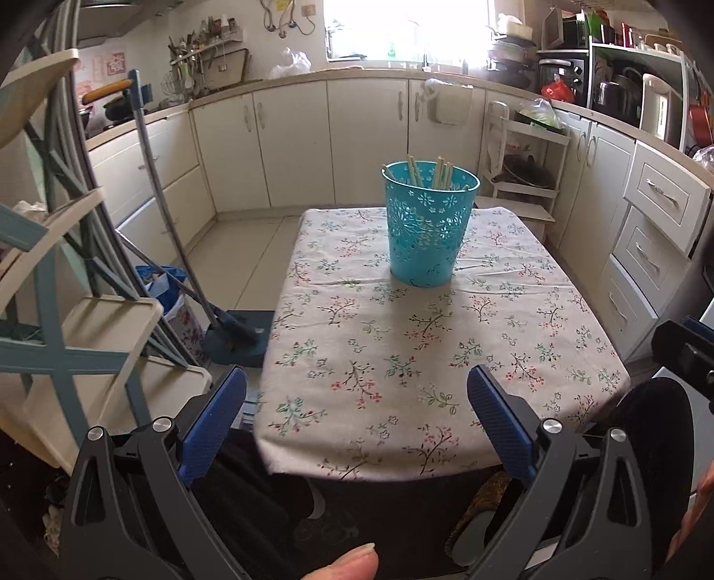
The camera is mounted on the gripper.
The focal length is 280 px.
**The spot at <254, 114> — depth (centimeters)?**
Approximately 109.5 centimeters

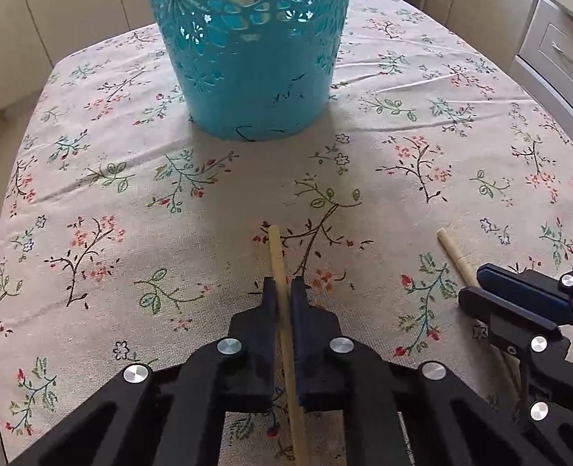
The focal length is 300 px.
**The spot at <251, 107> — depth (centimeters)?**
Approximately 15.4 centimeters

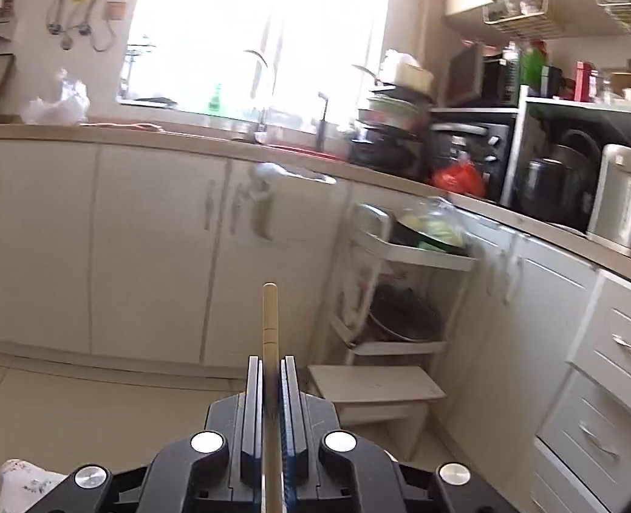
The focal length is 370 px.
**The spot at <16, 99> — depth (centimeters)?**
Approximately 108.1 centimeters

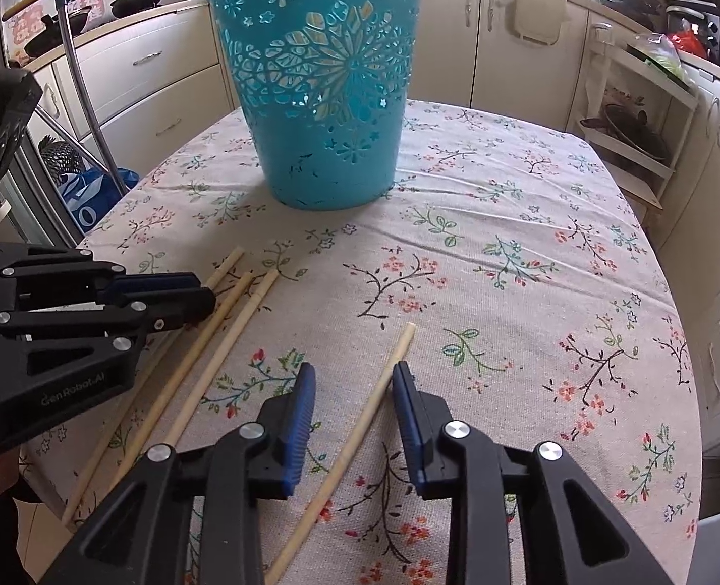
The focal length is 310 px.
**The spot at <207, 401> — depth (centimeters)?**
Approximately 12.3 centimeters

